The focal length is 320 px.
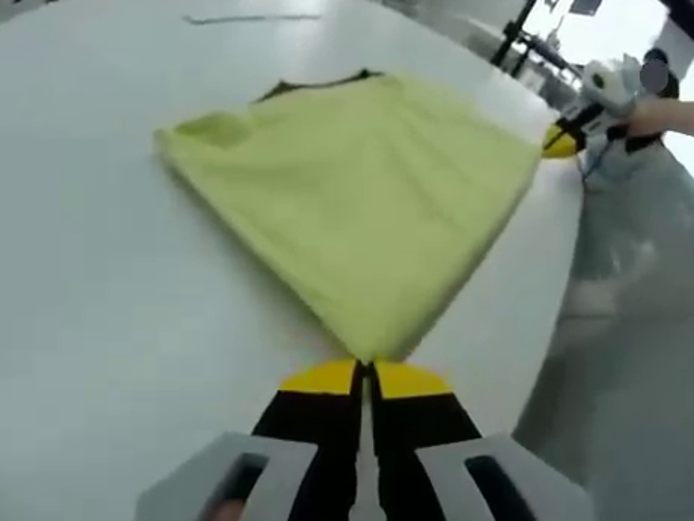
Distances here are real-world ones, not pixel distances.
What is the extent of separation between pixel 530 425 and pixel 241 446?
0.552ft

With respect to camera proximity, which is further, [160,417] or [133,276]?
[133,276]

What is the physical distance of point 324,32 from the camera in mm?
429

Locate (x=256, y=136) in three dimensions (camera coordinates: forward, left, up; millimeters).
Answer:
(210, 66, 87)

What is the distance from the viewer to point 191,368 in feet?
0.403

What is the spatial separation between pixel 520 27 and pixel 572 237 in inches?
36.05

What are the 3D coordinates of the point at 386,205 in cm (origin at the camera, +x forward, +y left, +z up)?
(20.0, -2.5, 3.5)

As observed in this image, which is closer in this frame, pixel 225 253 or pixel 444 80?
pixel 225 253

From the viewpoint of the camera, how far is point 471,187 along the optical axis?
0.804ft

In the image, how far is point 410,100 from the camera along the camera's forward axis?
317 mm

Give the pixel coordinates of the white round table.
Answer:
(32, 250)

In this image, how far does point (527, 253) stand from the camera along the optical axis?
237mm

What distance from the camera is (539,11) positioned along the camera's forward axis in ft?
6.117

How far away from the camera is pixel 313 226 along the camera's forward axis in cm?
17.4

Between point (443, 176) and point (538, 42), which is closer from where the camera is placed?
point (443, 176)

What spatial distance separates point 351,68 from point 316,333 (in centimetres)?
34.3

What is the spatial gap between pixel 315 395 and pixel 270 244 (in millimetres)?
86

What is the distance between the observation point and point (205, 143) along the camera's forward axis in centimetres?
19.1
